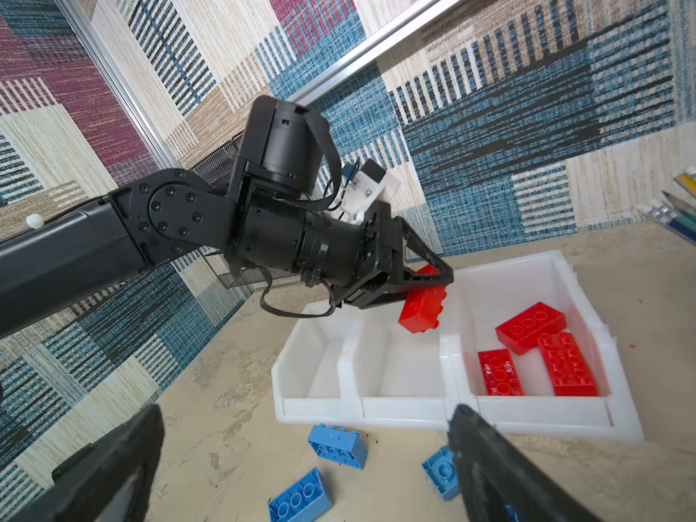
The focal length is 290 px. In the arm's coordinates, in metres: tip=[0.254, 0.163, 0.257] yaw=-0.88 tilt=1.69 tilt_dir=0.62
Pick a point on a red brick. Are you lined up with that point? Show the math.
Red brick: pixel (421, 312)
Going straight down, the gripper lands: below the picture
Error right in the picture ≈ 0.072 m
Error up in the picture ≈ 0.173 m
Picture right, in the arm's axes = (cos(yaw), sin(yaw)) = (cos(-0.88), sin(-0.88)) = (0.637, -0.771)
Picture up, in the arm's axes = (-sin(yaw), cos(yaw)) = (0.771, 0.637)
Move = error right × picture right + error up × picture up = 0.072 × (0.637, -0.771) + 0.173 × (0.771, 0.637) = (0.179, 0.055) m
Goal = tip + move = (0.254, 0.163) + (0.179, 0.055) = (0.433, 0.218) m
Distance to move = √(0.179² + 0.055²) = 0.187 m
Lined up (within 0.02 m)? 0.187 ≥ 0.02, so no
